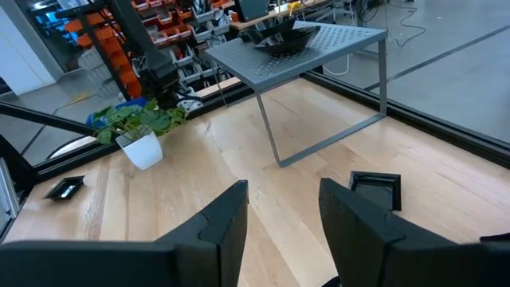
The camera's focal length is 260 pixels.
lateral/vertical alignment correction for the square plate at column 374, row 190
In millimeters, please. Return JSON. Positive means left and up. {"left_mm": -145, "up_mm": -119}
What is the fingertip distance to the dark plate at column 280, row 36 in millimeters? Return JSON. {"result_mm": 371}
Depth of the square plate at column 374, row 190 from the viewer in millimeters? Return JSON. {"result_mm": 339}
